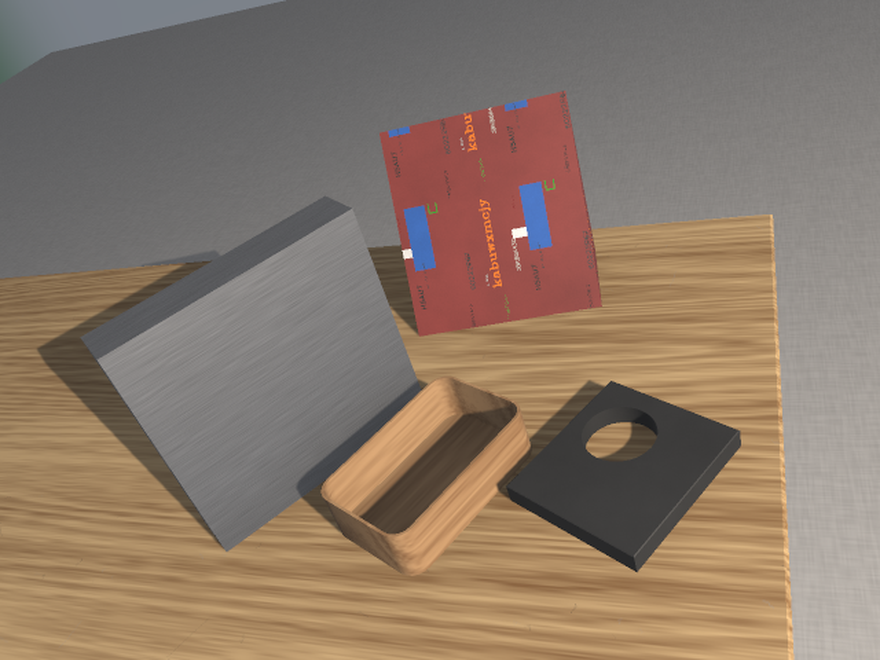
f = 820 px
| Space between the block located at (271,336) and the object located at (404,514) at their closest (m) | 0.019 |
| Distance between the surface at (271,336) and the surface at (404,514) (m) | 0.118 |
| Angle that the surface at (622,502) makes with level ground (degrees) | 0 |
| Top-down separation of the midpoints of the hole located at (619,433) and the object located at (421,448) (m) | 0.101 |
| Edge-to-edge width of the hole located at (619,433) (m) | 0.039 |
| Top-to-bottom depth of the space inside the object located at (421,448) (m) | 0.029 |
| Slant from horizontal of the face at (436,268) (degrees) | 60 |
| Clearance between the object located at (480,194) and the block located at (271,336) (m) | 0.051 |
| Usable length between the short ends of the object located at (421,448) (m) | 0.099 |
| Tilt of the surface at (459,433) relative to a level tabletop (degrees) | 0 |
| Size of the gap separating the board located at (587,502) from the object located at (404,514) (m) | 0.010 |
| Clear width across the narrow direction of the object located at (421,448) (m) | 0.061 |
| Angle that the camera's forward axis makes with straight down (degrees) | 55 |
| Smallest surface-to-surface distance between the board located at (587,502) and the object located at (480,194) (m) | 0.085 |
